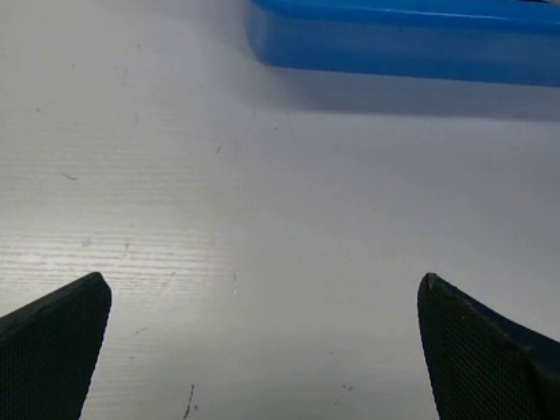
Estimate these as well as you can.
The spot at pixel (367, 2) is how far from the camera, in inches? approx. 12.0 inches
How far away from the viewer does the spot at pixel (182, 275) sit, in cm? approx. 39.4 centimeters
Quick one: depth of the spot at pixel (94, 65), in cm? approx. 41.2 centimeters
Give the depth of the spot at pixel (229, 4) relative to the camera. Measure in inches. approx. 17.4 inches
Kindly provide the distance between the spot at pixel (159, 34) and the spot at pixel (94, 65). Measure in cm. approx. 5.7 centimeters
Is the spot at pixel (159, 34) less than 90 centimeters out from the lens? yes
